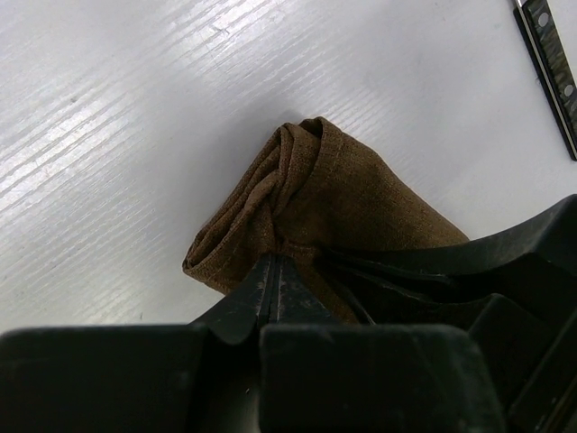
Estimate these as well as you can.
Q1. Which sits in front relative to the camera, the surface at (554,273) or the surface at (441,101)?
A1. surface at (554,273)

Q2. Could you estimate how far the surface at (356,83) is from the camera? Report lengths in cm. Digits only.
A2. 16.4

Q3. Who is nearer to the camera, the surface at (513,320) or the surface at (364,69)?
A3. surface at (513,320)

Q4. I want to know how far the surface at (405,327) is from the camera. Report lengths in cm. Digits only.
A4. 3.4

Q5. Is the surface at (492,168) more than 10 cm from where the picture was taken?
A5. Yes.

